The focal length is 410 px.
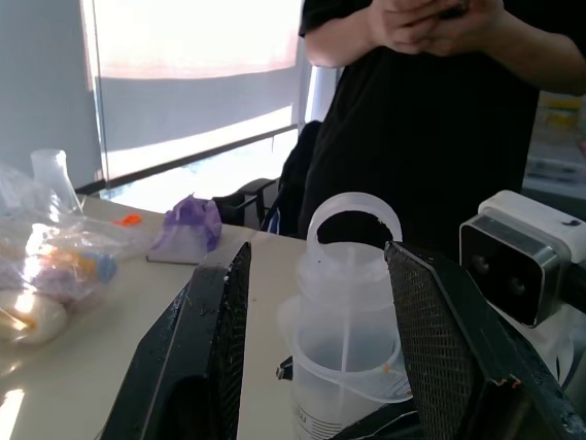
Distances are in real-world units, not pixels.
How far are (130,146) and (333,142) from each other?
650 mm

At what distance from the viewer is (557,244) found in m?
0.159

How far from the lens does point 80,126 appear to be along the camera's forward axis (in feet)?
3.121

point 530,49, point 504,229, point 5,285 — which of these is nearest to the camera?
point 504,229

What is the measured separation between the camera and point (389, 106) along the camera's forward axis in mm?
677

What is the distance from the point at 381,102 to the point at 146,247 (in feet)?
1.448

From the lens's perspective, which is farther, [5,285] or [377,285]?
[5,285]

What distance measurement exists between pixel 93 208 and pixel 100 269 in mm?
302

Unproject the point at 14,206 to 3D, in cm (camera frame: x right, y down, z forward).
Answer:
(-38.8, -1.9, 55.2)

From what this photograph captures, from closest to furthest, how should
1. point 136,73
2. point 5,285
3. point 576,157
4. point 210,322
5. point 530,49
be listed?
point 210,322
point 5,285
point 530,49
point 136,73
point 576,157

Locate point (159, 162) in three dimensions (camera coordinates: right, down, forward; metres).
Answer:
(-0.412, -0.178, 1.238)

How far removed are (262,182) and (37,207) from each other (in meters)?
0.840

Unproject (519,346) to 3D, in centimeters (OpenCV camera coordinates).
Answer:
(3.6, 2.0, 6.4)

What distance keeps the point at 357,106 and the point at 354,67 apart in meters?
0.085

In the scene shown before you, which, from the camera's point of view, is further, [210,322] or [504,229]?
[504,229]

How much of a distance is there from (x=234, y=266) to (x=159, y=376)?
0.093 ft

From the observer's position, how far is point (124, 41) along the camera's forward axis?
1.027 m

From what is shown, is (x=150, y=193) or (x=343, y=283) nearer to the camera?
(x=343, y=283)

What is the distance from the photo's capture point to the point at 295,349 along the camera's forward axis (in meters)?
0.132

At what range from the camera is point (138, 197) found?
1178mm

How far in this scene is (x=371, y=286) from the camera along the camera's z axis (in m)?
0.123

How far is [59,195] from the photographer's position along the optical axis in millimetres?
594

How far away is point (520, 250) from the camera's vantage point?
161 mm
